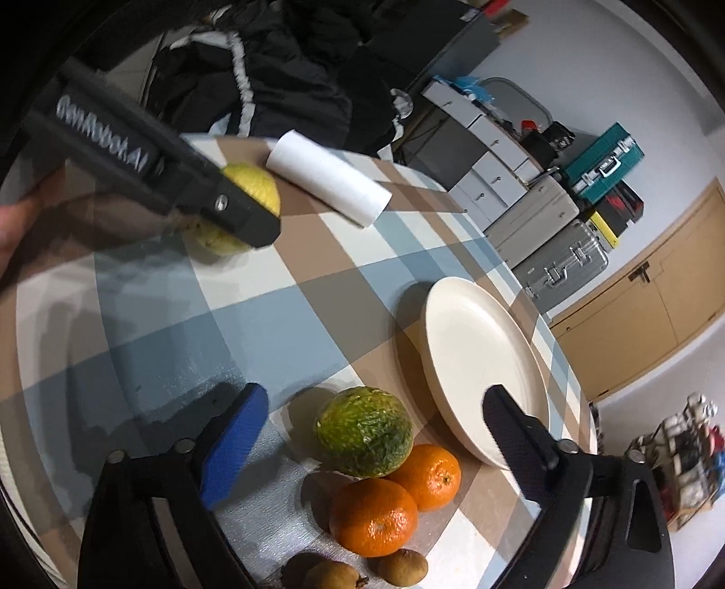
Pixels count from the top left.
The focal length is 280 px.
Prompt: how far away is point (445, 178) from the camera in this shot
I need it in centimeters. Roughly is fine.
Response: 216 centimeters.

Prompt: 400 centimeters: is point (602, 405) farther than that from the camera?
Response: No.

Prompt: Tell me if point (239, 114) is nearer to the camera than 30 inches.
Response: Yes.

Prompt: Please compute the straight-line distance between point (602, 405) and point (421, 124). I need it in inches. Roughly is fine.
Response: 122 inches.

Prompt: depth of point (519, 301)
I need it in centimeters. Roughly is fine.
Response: 49 centimeters.

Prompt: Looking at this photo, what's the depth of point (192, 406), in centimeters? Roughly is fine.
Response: 12 centimeters.

